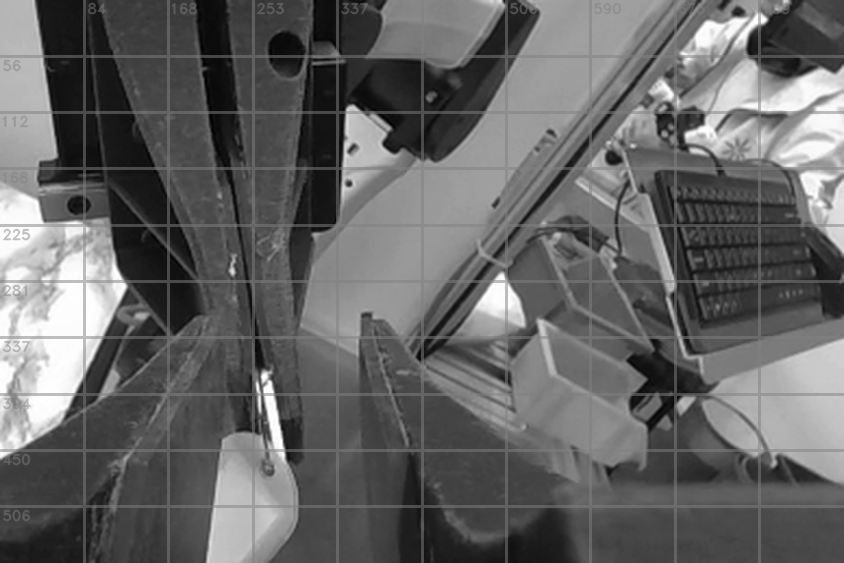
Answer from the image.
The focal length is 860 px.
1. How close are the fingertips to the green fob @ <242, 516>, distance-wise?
3.4 cm
